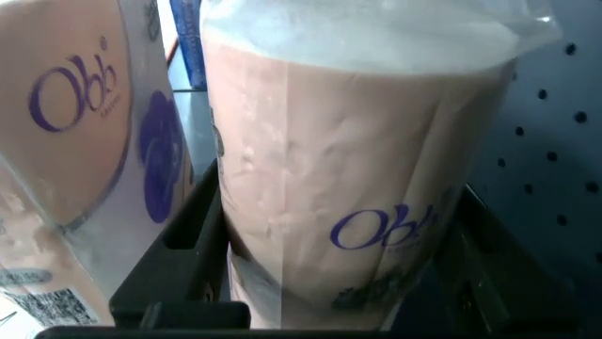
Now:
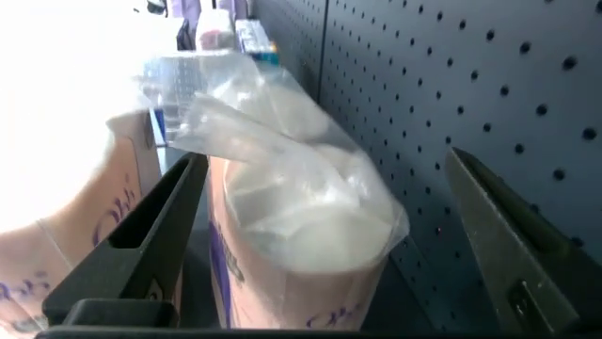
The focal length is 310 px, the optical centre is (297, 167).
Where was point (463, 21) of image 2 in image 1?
out of view
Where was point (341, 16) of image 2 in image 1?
out of view
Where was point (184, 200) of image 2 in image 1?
on the gripper
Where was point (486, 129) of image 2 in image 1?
out of view
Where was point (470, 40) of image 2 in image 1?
out of view
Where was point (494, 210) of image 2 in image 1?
on the gripper
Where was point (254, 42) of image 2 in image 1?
out of view
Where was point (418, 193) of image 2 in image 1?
[501, 139]
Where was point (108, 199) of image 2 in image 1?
[61, 50]
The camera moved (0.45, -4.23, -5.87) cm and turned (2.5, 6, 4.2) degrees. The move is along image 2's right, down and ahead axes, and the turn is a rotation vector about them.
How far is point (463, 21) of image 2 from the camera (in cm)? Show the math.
Match in image 1: out of view, so can't triangulate
Depth by eye ≈ 21.3 cm
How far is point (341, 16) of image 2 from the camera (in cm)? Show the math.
Match in image 1: out of view, so can't triangulate
Depth by eye ≈ 39.1 cm
